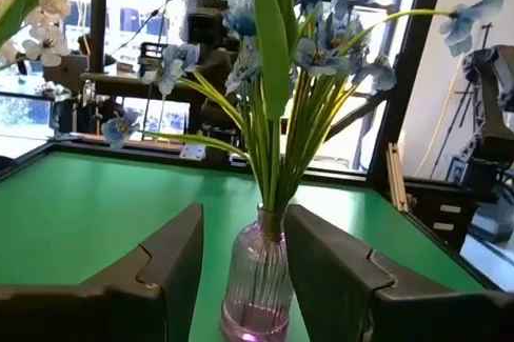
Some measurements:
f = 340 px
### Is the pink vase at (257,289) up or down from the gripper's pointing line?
down

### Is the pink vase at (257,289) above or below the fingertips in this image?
below

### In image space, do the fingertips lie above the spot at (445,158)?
no

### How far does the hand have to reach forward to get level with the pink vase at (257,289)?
around 14.0 centimeters

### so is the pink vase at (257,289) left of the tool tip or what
no

